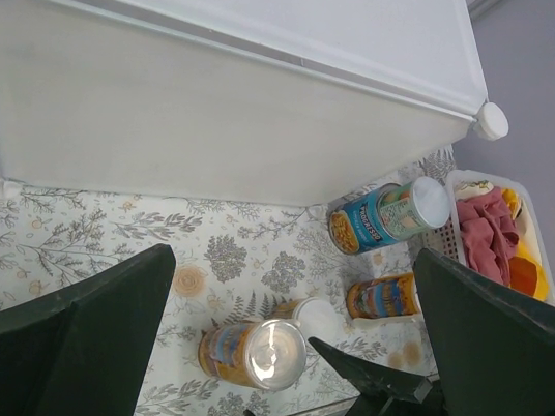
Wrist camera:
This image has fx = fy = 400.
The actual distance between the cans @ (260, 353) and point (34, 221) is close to 0.281 meters.
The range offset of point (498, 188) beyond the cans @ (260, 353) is 0.320 meters.
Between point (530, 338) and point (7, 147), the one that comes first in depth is point (530, 338).
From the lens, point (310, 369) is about 0.551 meters away.
